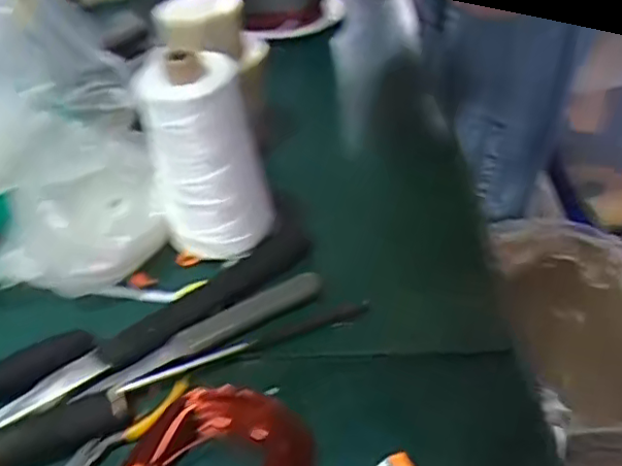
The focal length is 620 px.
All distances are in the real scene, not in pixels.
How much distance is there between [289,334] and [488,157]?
68.8 cm

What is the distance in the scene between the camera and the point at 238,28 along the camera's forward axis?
23.74 inches

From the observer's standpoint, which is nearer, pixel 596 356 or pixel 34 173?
pixel 34 173

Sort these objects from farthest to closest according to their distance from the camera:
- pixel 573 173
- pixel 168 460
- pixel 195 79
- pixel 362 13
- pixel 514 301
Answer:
1. pixel 573 173
2. pixel 514 301
3. pixel 362 13
4. pixel 195 79
5. pixel 168 460

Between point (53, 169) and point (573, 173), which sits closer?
point (53, 169)

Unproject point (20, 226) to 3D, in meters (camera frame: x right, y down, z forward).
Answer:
(-0.245, -0.006, 0.524)

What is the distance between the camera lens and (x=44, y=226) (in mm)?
512

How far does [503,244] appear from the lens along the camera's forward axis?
943 mm

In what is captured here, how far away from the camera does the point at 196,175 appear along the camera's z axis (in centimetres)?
49.4

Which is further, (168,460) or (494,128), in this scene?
(494,128)

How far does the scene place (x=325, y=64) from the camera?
83.2cm

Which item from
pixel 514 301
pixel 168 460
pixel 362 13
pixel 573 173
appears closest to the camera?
pixel 168 460

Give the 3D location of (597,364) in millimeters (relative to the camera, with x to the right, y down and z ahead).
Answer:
(475, 218, 1032)

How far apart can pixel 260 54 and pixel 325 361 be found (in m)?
0.35

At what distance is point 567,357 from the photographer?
3.404 ft

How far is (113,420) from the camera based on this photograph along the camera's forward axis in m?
0.41

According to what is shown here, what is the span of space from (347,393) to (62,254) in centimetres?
25.6

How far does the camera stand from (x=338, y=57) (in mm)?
1044

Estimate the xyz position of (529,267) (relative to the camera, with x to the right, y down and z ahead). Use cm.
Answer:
(34.3, 5.4, 97.7)

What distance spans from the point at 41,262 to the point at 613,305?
2.780ft

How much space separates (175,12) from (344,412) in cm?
37.4

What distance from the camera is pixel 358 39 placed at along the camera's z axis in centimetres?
94.5

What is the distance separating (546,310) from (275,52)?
587mm
